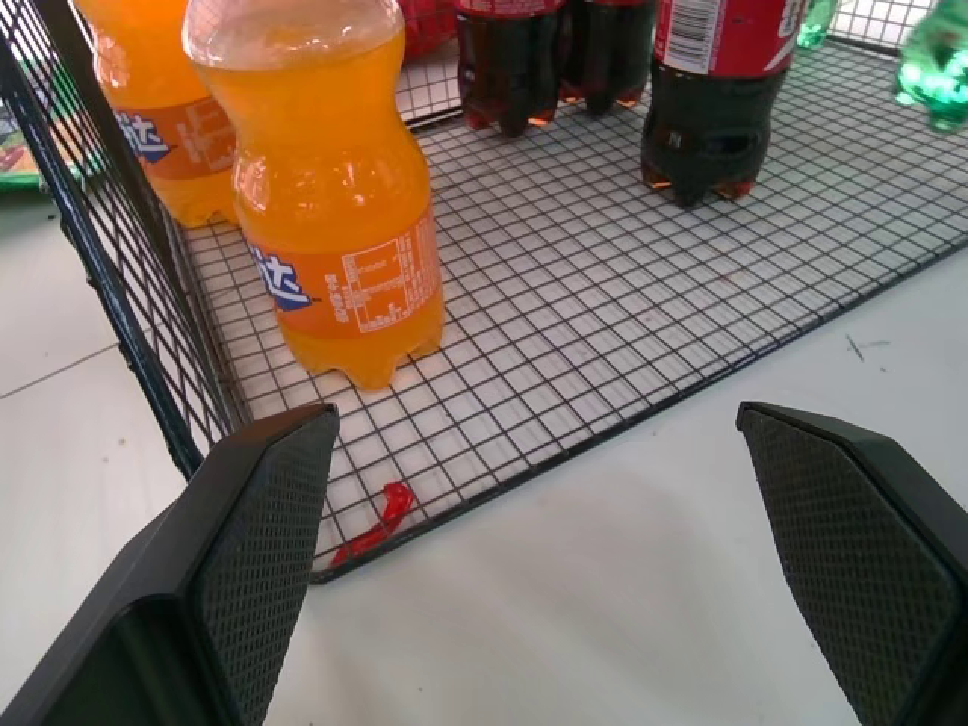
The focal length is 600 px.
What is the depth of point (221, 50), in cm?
14.9
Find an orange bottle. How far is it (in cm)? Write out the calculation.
Pixel: (327, 226)
Edges: (233, 203), (428, 170)
Size in pixels = √((428 − 233)² + (203 − 170)²) = 198 px
Actual size ≈ 6.2 cm
Distance from the camera = focal length × actual size / size in pixels = 600 × 6.2 / 198 = 18.8 cm
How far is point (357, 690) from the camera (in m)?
0.157
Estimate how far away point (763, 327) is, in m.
0.237
